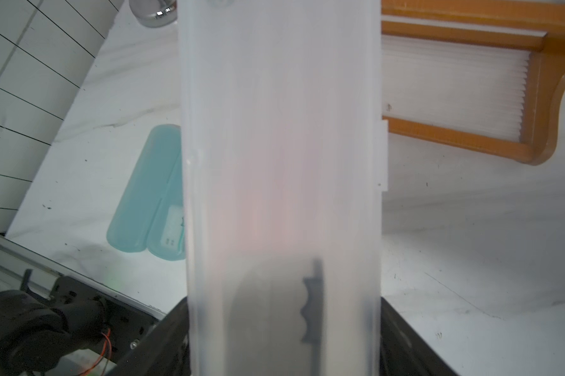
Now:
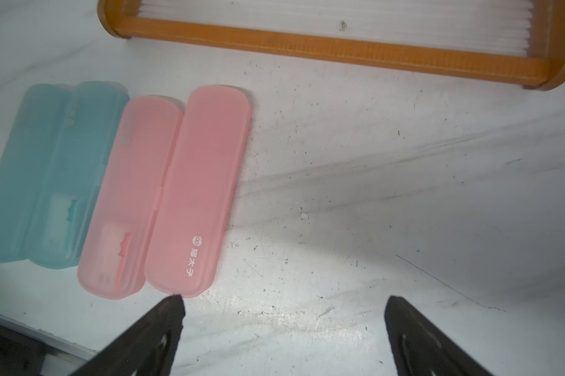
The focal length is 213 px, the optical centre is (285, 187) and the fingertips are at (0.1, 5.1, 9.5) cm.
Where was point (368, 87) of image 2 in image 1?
[405, 150]
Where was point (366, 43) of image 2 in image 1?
[406, 121]
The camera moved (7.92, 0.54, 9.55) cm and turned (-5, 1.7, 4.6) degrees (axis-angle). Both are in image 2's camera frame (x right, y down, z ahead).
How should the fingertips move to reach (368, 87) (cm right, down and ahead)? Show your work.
Match in image 1: (405, 150)
Lens distortion: small, but non-square pixels can throw off triangulation
Depth: about 23.3 cm
Right of the camera: about 9.1 cm
Down from the camera: about -10.2 cm
From the fingertips = (right, down, depth) - fingertips = (9.1, -10.2, 23.3) - (0.1, 5.1, 9.5) = (9.0, -15.3, 13.8) cm
Would the fingertips close on that exact spot? no
